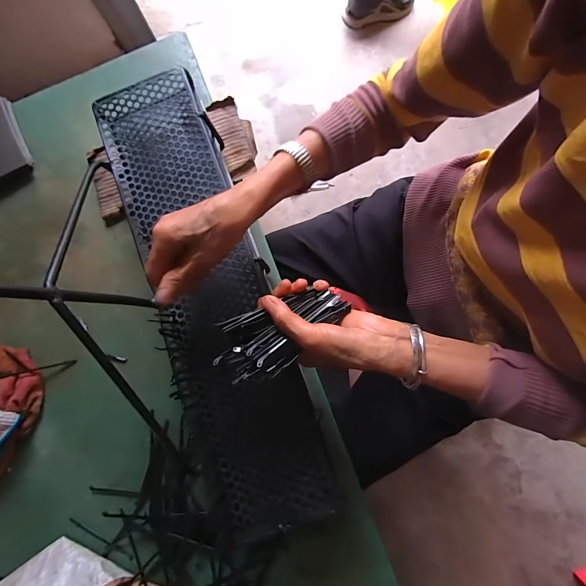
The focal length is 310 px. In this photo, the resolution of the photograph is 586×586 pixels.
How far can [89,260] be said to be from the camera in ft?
1.616

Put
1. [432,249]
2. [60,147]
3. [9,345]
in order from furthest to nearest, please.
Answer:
[60,147] → [9,345] → [432,249]

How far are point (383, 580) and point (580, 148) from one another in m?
0.537

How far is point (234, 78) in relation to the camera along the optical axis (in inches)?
48.30

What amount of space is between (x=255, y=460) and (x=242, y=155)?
0.448m

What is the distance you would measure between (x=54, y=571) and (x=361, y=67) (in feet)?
5.233

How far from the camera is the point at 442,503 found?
0.953m

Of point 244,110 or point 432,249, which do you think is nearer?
point 432,249

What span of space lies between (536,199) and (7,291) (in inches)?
15.41

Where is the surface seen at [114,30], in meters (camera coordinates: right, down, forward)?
(-0.681, -1.006, 1.179)

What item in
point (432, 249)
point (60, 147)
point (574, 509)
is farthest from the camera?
point (574, 509)

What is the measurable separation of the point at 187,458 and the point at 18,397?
29.5 cm

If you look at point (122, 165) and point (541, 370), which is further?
point (122, 165)

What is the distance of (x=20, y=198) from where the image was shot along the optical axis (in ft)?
1.743

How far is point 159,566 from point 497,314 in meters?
0.543

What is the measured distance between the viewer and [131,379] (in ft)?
1.537

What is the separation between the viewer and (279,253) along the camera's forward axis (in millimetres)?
570

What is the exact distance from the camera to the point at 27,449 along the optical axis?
0.454 meters

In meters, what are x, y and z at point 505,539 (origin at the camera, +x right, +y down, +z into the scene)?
(0.625, 0.724, 0.906)

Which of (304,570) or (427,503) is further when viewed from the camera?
(427,503)

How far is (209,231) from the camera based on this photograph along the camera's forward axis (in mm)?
289

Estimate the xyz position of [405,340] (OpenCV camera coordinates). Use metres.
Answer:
(0.105, 0.045, 0.288)

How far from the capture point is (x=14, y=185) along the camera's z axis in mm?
539
